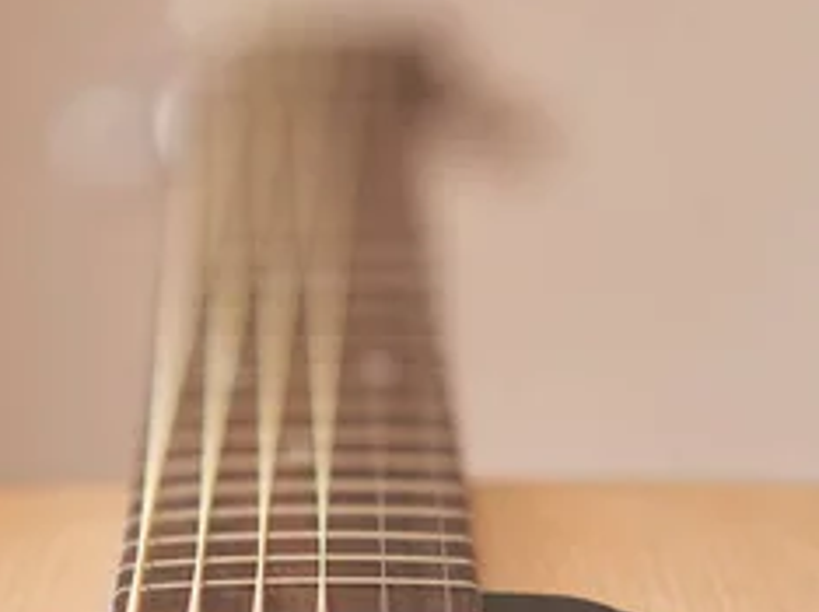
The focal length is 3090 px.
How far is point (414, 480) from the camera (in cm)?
48.3
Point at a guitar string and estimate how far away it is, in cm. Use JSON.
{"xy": [271, 393], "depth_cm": 50.6}
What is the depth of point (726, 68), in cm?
67.9
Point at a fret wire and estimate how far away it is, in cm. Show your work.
Location: (299, 585)
Opposite edges: (117, 589), (470, 582)
Apparent size = √((470 − 117)² + (589 − 582)²) = 353 px
Actual size ≈ 5.1 cm
Depth = focal length × actual size / apparent size = 3090 × 5.1 / 353 = 44.6 cm
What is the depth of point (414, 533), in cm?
46.2
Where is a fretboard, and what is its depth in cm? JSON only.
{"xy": [302, 386], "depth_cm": 50.8}
